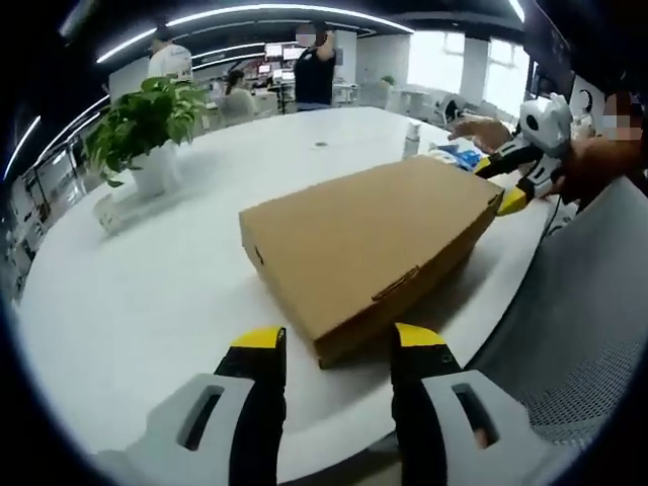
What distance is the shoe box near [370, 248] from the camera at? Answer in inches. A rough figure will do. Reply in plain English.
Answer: Along the camera's viewing axis, the shoe box near [370, 248] is 6 in out.
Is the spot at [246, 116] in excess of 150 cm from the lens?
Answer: Yes.
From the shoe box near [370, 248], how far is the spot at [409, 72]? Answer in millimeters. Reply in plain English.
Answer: The estimated distance from the spot at [409, 72] to the shoe box near [370, 248] is 6108 mm.
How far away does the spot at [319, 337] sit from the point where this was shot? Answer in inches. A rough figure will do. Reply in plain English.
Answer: The spot at [319, 337] has a depth from the camera of 4 in.
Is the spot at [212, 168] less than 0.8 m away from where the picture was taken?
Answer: Yes.
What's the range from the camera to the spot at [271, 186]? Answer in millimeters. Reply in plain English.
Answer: In this image, the depth of the spot at [271, 186] is roughly 416 mm.
